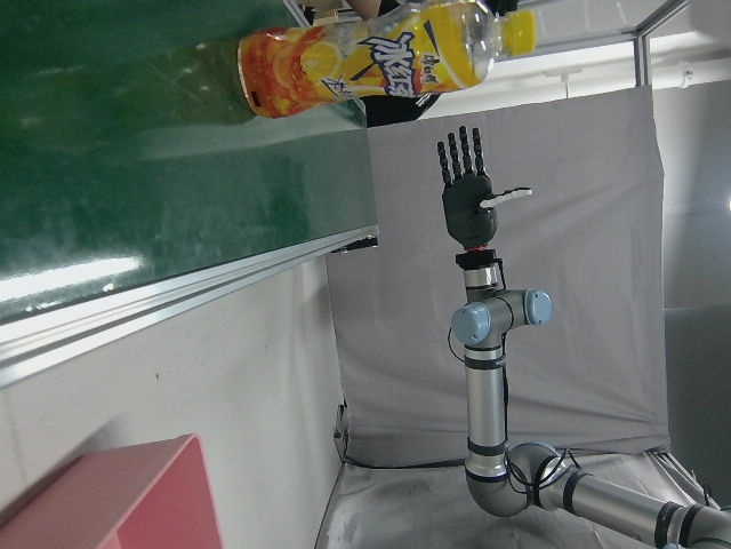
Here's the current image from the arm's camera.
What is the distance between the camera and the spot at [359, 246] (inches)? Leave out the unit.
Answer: 48.2
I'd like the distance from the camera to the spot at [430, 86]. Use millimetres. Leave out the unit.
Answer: 385
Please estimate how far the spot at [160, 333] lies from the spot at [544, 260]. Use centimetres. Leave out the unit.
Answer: 111.6
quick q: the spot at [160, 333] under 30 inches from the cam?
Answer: Yes
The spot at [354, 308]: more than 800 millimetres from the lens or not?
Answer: Yes
